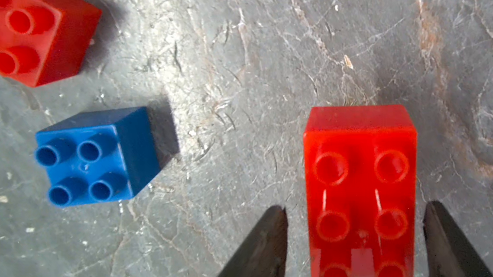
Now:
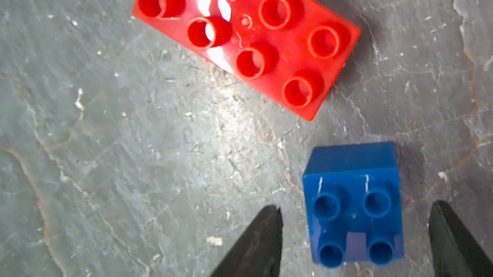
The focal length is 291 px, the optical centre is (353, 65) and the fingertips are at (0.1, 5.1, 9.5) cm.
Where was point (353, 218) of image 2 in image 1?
[73, 164]
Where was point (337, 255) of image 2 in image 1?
[64, 195]
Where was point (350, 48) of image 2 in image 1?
[57, 26]
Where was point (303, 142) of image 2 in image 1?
[67, 109]
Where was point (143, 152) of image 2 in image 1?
out of view
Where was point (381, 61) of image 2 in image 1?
[125, 39]
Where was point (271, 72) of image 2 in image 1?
out of view
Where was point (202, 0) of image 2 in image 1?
out of view
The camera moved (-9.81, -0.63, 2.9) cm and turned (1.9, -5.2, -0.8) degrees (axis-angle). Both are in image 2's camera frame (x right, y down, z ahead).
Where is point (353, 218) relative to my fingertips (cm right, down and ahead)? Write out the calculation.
In image 1: (73, 164)
Lens distortion: small
Corrected for the turn = (73, 164) rotated by (-1.9, 5.2, 0.8) degrees = (116, 163)
Disparity in x = 116 − 353 = -237 px
Pixels from centre = 116 − 353 = -237 px
Depth = (focal length × move right − pixels from centre × move ahead) / disparity = (291 × (-9.81) − (-237) × 2.9) / (-237) = (-2854.71 − (-687.3)) / (-237) = -2167.41 / (-237) = 9.1 cm
Right of the camera ≈ 0.0 cm
Down from the camera ≈ 4.5 cm
Offset = (right, down, depth) − fingertips = (0.0, 4.5, 9.1) − (0.1, 5.1, 9.5) = (-0.1, -0.6, -0.4) cm
Is that point where the fingertips would close? yes
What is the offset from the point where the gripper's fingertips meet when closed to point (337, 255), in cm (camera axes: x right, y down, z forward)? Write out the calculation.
In image 1: (64, 195)
Lens distortion: small
Corrected for the turn = (64, 195) rotated by (-1.9, 5.2, 0.8) degrees = (107, 192)
Disparity in x = 107 − 337 = -230 px
Pixels from centre = 107 − 353 = -246 px
Depth = (focal length × move right − pixels from centre × move ahead) / disparity = (291 × (-9.81) − (-246) × 2.9) / (-230) = (-2854.71 − (-713.4)) / (-230) = -2141.31 / (-230) = 9.3 cm
Right of the camera ≈ -0.5 cm
Down from the camera ≈ 5.7 cm
Offset = (right, down, depth) − fingertips = (-0.5, 5.7, 9.3) − (0.1, 5.1, 9.5) = (-0.6, 0.6, -0.2) cm
Is that point where the fingertips would close? yes
